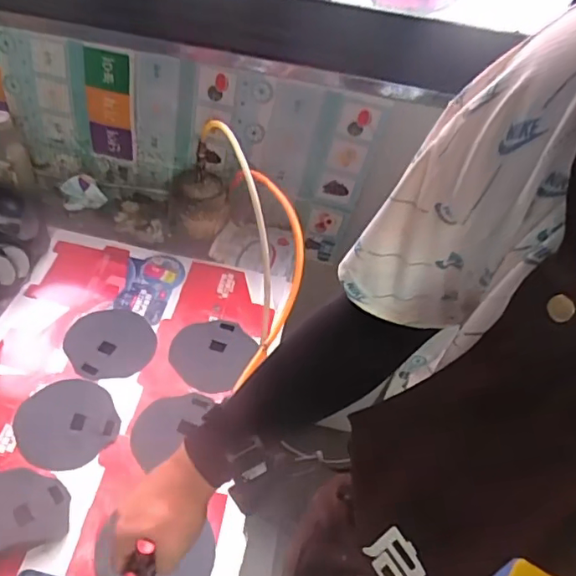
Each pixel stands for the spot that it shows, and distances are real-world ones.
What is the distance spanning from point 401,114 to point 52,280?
2.383 feet

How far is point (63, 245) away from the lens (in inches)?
41.20

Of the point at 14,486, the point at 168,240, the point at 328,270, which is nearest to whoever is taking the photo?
the point at 14,486

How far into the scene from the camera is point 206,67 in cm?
106.7

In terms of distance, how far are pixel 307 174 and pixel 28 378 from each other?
0.702 meters

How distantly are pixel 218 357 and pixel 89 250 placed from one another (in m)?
0.367

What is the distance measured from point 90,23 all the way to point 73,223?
374mm

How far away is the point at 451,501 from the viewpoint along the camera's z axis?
311 millimetres

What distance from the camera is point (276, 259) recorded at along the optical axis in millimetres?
1149

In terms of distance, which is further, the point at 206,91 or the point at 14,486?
the point at 206,91

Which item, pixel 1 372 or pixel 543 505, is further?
pixel 1 372

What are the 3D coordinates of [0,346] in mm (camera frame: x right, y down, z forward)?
(-480, 97, 857)

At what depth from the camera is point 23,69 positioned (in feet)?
3.555

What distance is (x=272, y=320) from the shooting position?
1.005 m

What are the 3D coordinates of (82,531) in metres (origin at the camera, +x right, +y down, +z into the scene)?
(-0.272, 0.323, 0.678)

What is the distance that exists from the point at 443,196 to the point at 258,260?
0.809 m

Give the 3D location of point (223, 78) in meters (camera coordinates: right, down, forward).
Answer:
(-0.131, -0.418, 1.104)

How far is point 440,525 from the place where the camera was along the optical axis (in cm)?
31.5

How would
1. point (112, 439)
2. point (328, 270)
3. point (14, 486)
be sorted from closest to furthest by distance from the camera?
point (14, 486)
point (112, 439)
point (328, 270)

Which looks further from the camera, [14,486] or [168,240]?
[168,240]

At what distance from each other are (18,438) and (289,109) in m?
0.798

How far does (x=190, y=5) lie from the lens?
1.010 meters

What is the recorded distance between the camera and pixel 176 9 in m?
1.039
